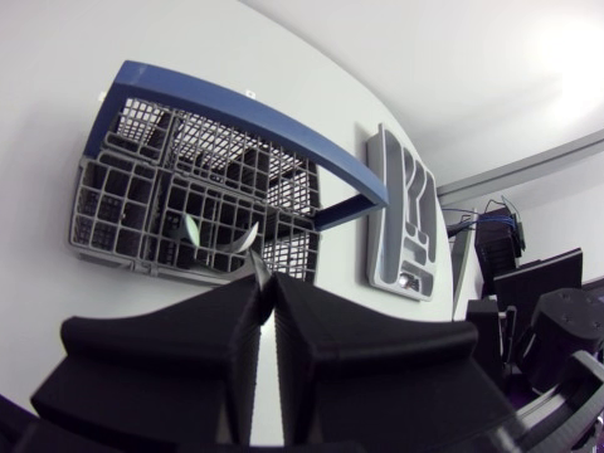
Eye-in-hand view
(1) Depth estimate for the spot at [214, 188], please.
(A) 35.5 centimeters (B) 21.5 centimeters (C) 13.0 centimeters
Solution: B
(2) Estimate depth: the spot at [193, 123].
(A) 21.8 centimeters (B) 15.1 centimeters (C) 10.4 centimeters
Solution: A
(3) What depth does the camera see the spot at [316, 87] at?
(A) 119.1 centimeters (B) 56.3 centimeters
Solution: B
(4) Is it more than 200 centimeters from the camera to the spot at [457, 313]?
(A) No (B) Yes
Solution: A
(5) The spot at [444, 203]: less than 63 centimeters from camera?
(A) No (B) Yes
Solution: A
